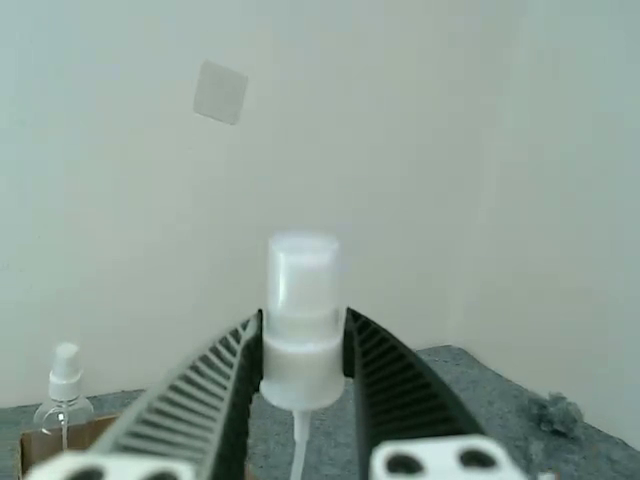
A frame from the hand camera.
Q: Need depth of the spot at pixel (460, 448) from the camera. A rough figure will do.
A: 8 centimetres.
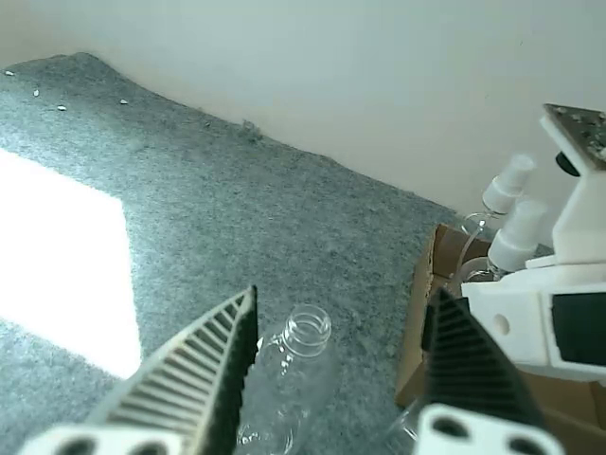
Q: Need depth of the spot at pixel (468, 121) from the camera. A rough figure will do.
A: 46 centimetres.
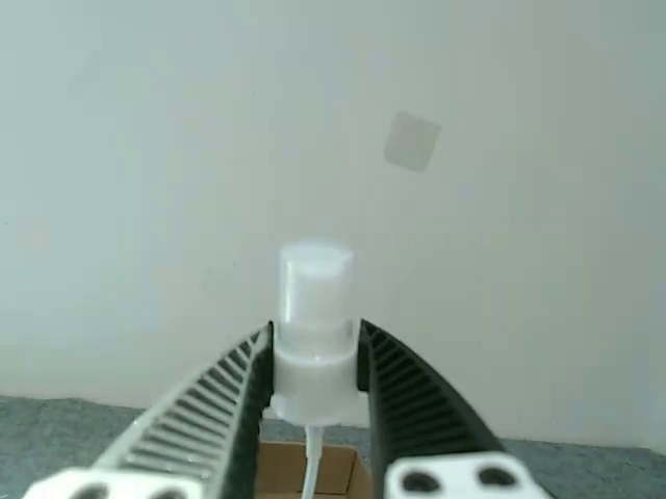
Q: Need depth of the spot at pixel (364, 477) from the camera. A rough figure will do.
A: 44 centimetres.
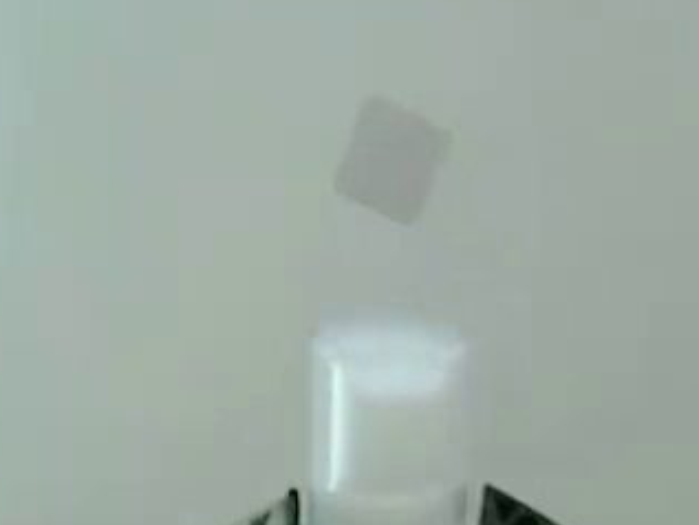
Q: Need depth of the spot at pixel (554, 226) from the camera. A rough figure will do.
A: 60 centimetres.
